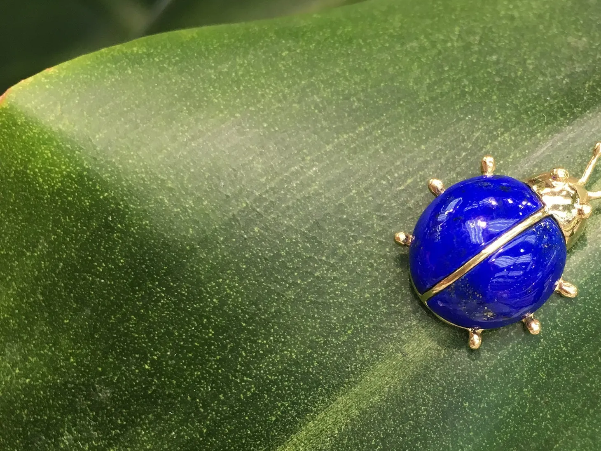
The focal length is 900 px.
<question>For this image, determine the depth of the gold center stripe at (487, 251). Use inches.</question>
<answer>Approximately 3.6 inches</answer>
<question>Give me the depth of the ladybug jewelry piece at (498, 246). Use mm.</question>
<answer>Approximately 92 millimeters</answer>
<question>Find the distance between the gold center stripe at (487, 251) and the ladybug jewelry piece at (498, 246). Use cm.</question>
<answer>Approximately 0.1 centimeters</answer>
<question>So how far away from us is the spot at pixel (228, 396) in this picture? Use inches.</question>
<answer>Approximately 3.6 inches</answer>
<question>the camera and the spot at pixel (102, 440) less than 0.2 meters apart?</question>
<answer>Yes</answer>
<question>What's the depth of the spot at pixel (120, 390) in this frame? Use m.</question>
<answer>Approximately 0.090 meters</answer>
